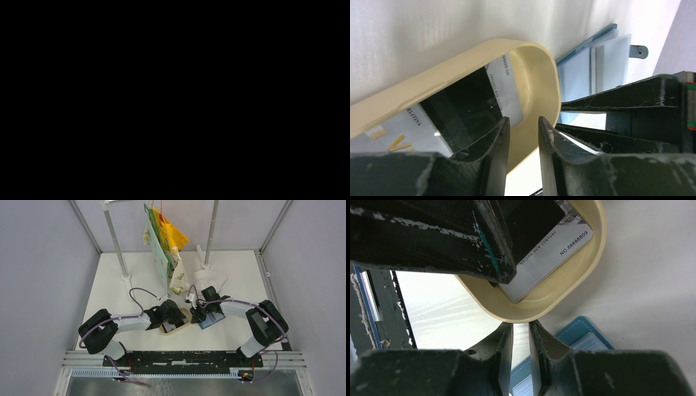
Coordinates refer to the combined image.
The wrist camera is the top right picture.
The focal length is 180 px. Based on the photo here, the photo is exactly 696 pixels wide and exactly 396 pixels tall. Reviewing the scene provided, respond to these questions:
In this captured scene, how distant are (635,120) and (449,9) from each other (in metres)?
0.166

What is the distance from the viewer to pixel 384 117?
84mm

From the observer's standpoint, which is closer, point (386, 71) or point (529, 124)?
point (386, 71)

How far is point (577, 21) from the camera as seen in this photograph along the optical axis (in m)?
0.211

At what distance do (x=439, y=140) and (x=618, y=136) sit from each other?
0.139 m

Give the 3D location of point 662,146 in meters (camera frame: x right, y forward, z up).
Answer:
(0.084, 0.107, -0.030)

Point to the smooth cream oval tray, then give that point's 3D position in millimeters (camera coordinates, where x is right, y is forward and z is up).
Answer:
[472, 58], at (-35, 118, 27)

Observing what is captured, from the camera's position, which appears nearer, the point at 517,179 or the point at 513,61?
the point at 513,61

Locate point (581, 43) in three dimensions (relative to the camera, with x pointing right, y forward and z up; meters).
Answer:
(0.073, 0.231, 0.072)

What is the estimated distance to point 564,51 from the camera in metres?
0.215

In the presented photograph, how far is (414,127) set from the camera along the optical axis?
0.122 meters

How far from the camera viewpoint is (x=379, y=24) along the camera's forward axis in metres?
0.099

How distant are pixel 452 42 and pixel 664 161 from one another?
135 mm

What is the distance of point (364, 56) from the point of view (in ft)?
0.329

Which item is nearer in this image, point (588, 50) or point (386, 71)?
point (386, 71)

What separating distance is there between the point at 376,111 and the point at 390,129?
30mm

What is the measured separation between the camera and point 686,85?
0.358ft

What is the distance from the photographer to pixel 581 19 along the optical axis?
21.4cm
